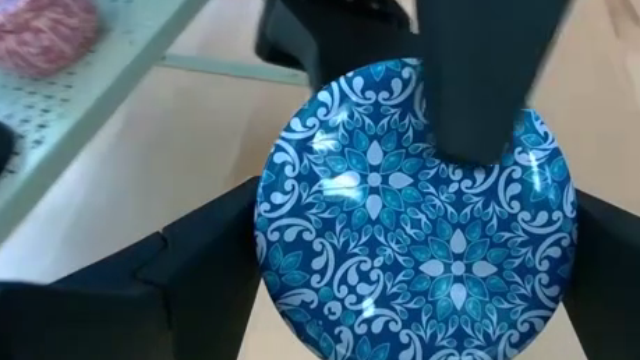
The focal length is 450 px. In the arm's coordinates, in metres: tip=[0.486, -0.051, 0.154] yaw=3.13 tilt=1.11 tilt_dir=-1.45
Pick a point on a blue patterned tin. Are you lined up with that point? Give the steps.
Blue patterned tin: pixel (416, 211)
Where the gripper would land, going straight down: (402, 197)
Offset right in the picture ~ 0.005 m
Offset up in the picture ~ -0.014 m
Picture right, in the arm's axes = (cos(yaw), sin(yaw)) = (cos(3.13), sin(3.13)) = (-1.000, 0.012)
Picture up, in the arm's axes = (-sin(yaw), cos(yaw)) = (-0.012, -1.000)
Move = offset right * picture right + offset up * picture up = 0.005 * (-1.000, 0.012) + (-0.014) * (-0.012, -1.000) = (-0.005, 0.014) m
Target = tip + move = (0.486, -0.051) + (-0.005, 0.014) = (0.481, -0.037) m
Length of the move = sqrt((-0.005)**2 + 0.014**2) = 0.015 m
Lined up (within 0.02 m)? 0.015 < 0.02, so yes
